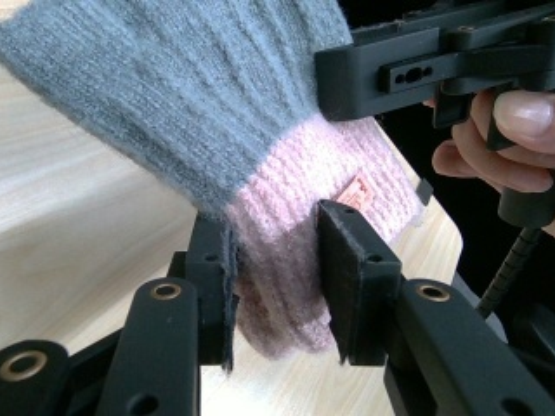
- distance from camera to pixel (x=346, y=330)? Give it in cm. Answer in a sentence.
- Seen from the camera, pixel (x=346, y=330) lies at a depth of 8.0cm.
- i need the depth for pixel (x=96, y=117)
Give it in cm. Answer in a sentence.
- Relative to the camera, pixel (x=96, y=117) sits at a depth of 7.0cm.
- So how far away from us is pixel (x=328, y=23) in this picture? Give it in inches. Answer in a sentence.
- The estimated depth of pixel (x=328, y=23) from the camera is 5.2in.
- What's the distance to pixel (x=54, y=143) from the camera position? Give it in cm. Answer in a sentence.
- The range from the camera to pixel (x=54, y=143) is 21.0cm.
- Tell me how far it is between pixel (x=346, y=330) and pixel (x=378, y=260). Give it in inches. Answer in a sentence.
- A string stretched from pixel (x=346, y=330) to pixel (x=378, y=260) would measure 0.7in.
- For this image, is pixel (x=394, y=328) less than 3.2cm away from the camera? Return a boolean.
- false
